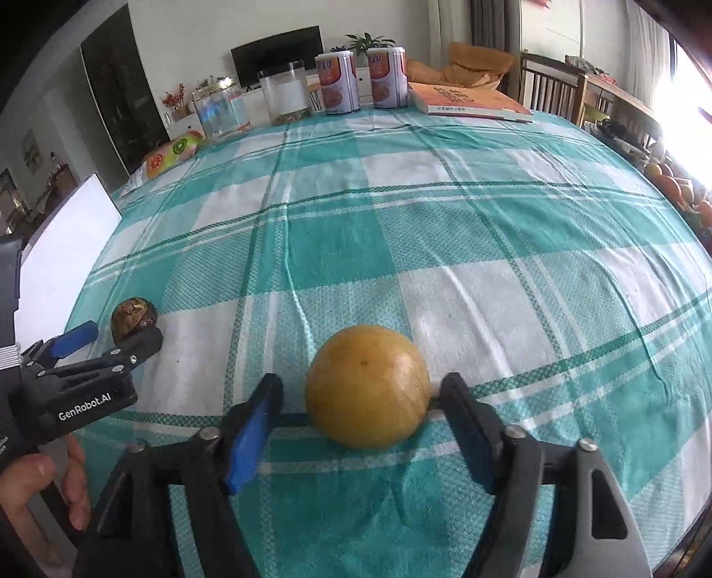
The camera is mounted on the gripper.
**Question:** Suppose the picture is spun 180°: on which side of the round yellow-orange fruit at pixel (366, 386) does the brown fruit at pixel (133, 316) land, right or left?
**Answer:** Right

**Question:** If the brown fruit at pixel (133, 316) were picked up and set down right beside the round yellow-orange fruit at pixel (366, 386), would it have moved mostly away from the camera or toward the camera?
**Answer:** Toward the camera

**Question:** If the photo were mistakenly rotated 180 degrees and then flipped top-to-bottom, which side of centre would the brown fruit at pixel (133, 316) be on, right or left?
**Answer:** Right

